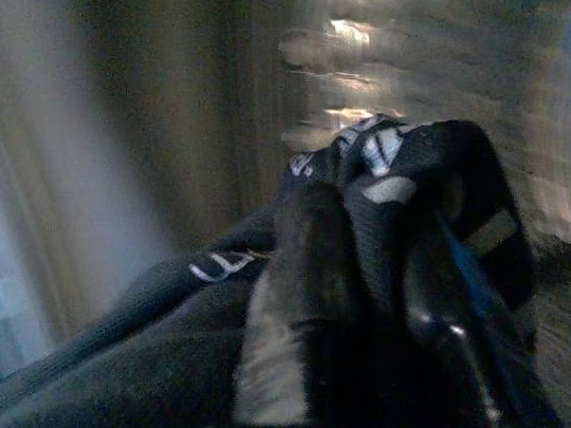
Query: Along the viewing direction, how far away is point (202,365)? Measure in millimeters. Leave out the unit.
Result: 64
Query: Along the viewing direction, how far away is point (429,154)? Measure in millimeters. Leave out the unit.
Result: 77
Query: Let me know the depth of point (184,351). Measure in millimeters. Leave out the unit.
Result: 66
